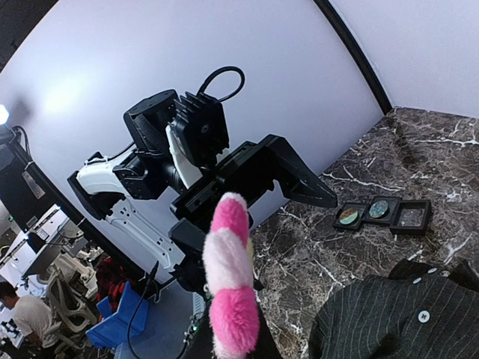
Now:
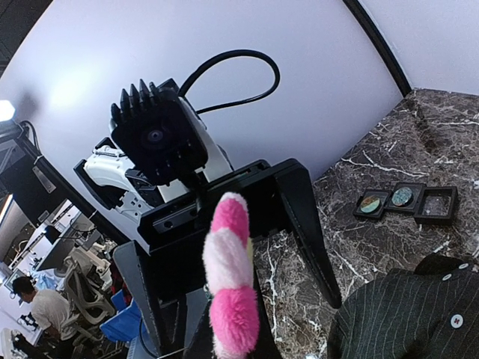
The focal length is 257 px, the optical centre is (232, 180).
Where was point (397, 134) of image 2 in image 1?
[376, 151]
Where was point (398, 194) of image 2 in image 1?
[375, 206]
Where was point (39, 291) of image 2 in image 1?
[21, 297]
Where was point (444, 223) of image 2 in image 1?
[417, 233]
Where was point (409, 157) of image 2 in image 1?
[387, 172]
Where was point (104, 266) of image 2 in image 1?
[88, 274]
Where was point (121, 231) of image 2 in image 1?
[108, 239]
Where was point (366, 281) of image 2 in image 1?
[344, 286]
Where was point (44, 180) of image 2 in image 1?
[33, 185]
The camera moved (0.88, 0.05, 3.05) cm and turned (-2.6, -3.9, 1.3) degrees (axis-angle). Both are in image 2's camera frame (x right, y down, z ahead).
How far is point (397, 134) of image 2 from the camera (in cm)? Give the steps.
Match in image 1: (376, 151)
Lens distortion: too large to triangulate
Estimated depth ≈ 55.4 cm
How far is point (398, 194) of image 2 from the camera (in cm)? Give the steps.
Match in image 1: (375, 206)
Lens distortion: too large to triangulate
Estimated depth ≈ 41.8 cm
